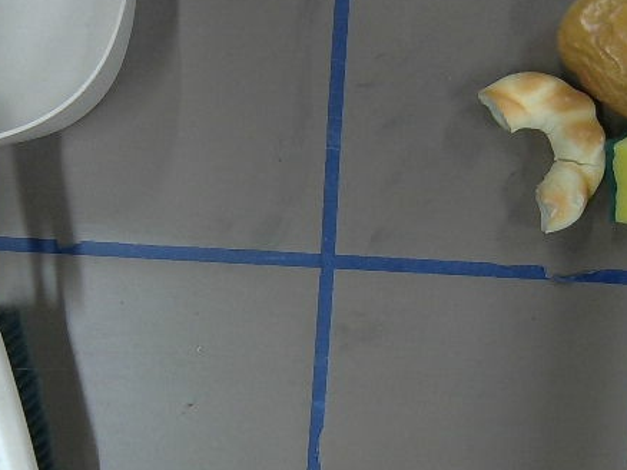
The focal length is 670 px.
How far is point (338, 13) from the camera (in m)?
0.440
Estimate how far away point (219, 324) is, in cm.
47.0
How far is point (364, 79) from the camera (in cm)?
44.6
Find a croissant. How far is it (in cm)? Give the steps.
Position in the image: (526, 99)
Edge pixels: (522, 73), (585, 203)
Apparent span = √((585 - 522)² + (203 - 73)²) = 144 px
Physical span ≈ 9.3 cm
Distance from the camera = focal length × physical span / apparent span = 670 × 9.3 / 144 = 43.3 cm
